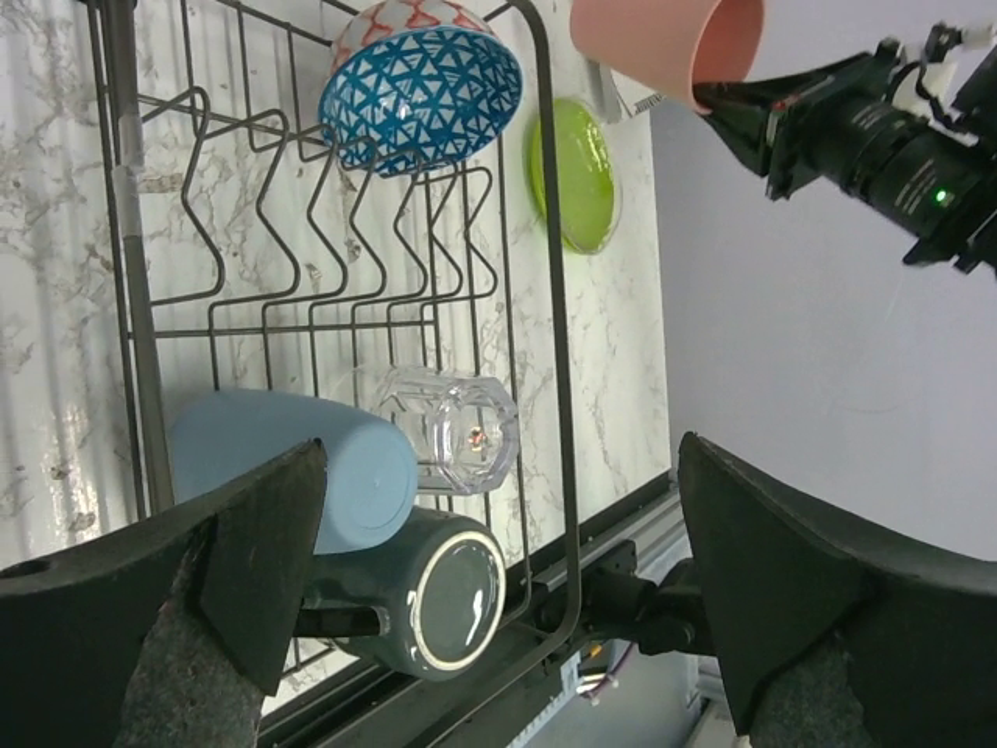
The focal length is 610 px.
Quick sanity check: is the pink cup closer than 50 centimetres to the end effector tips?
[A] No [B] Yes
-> [B]
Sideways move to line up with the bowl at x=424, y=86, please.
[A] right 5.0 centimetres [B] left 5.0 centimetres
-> [B]
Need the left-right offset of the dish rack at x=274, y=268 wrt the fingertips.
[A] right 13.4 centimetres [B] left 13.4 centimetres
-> [B]
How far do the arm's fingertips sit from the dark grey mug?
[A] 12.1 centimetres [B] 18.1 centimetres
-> [B]
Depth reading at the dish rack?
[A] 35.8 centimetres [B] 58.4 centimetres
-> [A]
